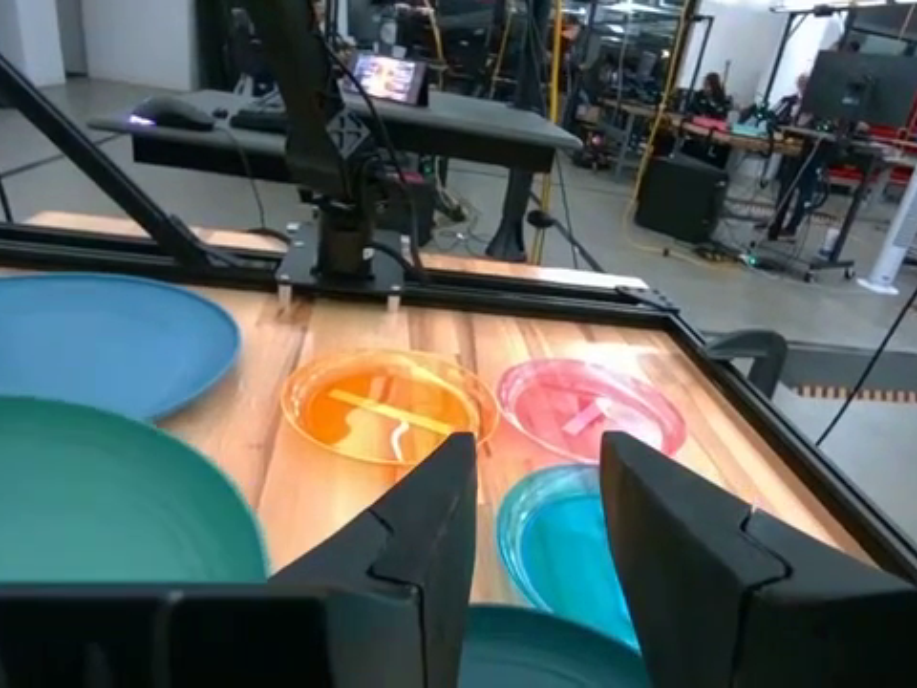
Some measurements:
Up or down in image to aim the jaws at the dark teal plate at 528,650: Down
fingertips to the translucent lime green plate at 44,490: 9.2 in to the left, 4.7 in down and 6.6 in forward
end effector to the dark teal plate at 528,650 axial: 4.4 in
